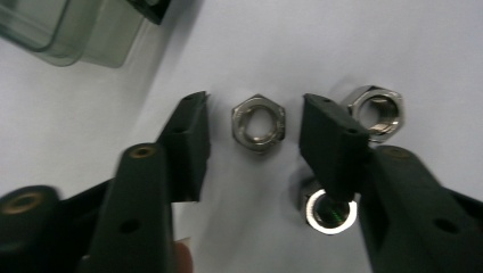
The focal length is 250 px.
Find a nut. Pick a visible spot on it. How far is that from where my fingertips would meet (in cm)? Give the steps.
Where the fingertips would meet: pixel (252, 125), depth ≈ 10.8 cm
Nut: pixel (259, 145), depth ≈ 9.7 cm
Ahead = object depth - fingertip depth = 9.7 - 10.8 = -1.1 cm
Right of the fingertips ≈ 0.2 cm
Down from the fingertips ≈ 0.8 cm
Total distance = sqrt(ahead^2 + right^2 + down^2) = sqrt((-1.1)^2 + 0.2^2 + 0.8^2) = 1.4 cm
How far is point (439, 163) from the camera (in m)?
0.11
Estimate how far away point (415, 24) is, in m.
0.10
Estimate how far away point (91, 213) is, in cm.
6.4
